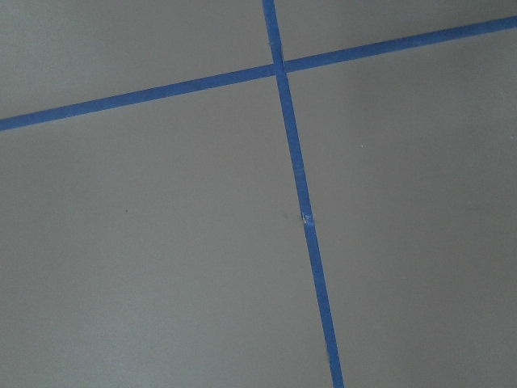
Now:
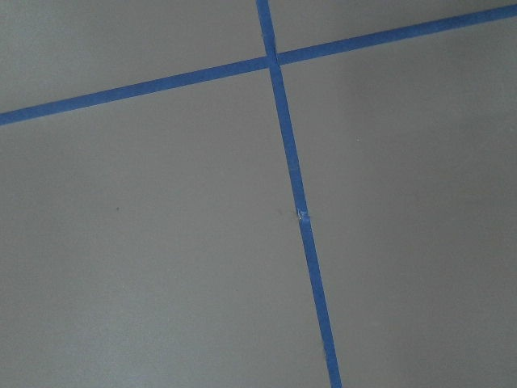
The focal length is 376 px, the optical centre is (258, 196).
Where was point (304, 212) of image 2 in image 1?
[309, 216]
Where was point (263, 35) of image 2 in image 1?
[271, 43]
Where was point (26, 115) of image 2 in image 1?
[38, 119]
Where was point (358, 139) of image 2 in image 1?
[362, 145]
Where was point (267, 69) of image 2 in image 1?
[274, 77]
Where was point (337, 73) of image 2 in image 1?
[342, 81]
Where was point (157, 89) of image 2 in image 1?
[166, 94]
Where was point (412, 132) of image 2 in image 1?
[415, 138]
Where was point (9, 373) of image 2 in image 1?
[16, 372]
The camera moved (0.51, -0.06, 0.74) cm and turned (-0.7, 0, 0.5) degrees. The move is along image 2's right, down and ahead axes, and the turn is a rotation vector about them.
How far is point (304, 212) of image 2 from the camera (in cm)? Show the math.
Match in image 1: (309, 216)
Lens distortion: small
Corrected for the turn = (309, 216) rotated by (0.7, 0, -0.5) degrees = (309, 211)
Parallax in x = 309 - 304 = 5 px, too small to triangulate
Depth by eye ≈ 33.3 cm
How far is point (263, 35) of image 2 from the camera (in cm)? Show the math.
Match in image 1: (271, 43)
Lens distortion: small
Corrected for the turn = (271, 43) rotated by (0.7, 0, -0.5) degrees = (270, 38)
Parallax in x = 270 - 263 = 7 px, too small to triangulate
Depth by eye ≈ 31.6 cm
